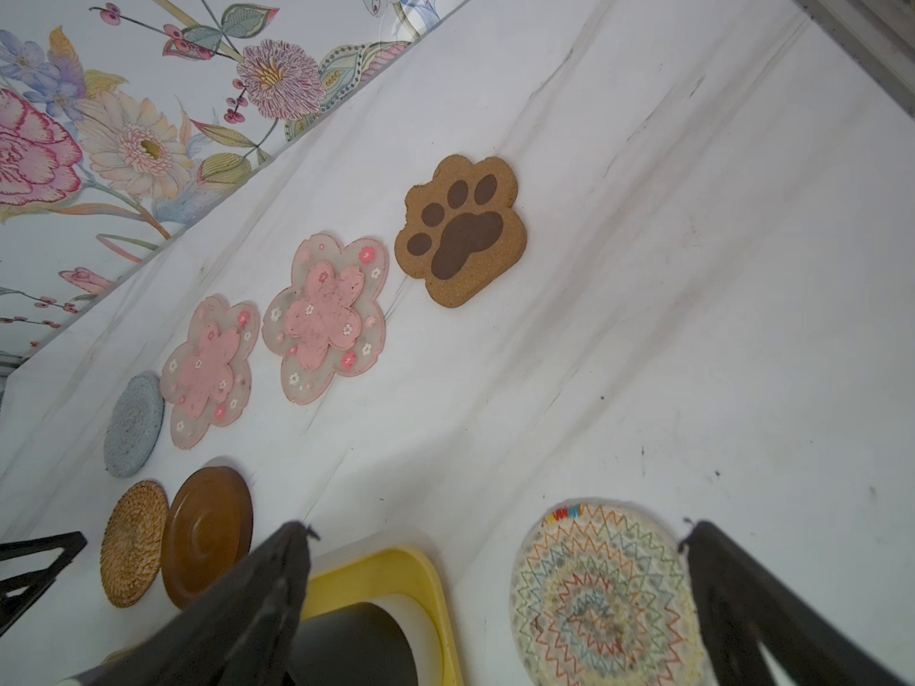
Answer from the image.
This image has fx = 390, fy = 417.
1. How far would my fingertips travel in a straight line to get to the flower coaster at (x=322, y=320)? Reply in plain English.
The flower coaster at (x=322, y=320) lies roughly 30.9 cm from the fingertips.
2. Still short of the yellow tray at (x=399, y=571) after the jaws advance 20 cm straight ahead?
no
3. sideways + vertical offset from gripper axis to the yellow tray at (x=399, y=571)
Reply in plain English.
Aligning the claw with the yellow tray at (x=399, y=571) in the gripper's frame takes 6.0 cm left and 16.5 cm down.
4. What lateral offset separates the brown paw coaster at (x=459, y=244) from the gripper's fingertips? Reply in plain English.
In the left-right direction, the brown paw coaster at (x=459, y=244) is displaced from the claw by 2.3 cm left.
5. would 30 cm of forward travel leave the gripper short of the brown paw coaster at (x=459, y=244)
no
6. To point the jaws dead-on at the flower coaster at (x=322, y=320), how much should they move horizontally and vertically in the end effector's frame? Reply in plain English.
The alignment correction needed for the flower coaster at (x=322, y=320) in the end effector's frame is 15.3 cm left and 7.0 cm down.
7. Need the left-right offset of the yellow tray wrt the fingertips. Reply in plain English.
The off-center distance of the yellow tray from the gripper centerline is 6.0 cm left.
